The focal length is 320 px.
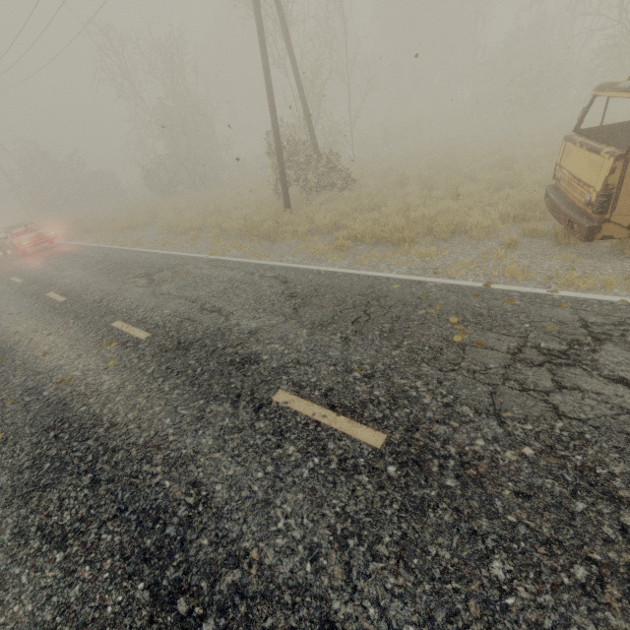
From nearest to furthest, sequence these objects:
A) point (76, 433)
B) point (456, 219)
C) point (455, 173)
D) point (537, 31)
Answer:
point (76, 433), point (456, 219), point (455, 173), point (537, 31)

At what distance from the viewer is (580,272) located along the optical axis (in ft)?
17.8

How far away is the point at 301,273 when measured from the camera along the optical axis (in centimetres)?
739

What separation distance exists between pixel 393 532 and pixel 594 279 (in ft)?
17.4

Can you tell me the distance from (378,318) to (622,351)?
2900 millimetres

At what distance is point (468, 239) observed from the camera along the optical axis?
7340 mm

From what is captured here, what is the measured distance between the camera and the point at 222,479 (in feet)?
10.5

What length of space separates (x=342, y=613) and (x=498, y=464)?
5.60 ft

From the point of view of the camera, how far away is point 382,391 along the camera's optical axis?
3727 mm

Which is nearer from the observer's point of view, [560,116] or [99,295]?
[99,295]

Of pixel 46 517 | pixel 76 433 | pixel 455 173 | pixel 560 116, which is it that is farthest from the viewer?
pixel 560 116

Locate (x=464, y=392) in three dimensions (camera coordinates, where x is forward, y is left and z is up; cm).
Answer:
(348, -165, -85)

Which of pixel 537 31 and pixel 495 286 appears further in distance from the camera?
pixel 537 31

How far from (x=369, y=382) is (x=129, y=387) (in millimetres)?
3669

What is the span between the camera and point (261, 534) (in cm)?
269

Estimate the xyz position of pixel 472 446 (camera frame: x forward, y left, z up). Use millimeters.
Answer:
(2936, -1463, -1225)

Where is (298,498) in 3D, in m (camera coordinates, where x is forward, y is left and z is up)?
(2.87, 0.15, -1.67)

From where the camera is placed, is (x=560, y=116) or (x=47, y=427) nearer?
(x=47, y=427)

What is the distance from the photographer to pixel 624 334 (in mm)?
3777

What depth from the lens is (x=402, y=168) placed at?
592 inches

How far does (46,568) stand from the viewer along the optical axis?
287cm
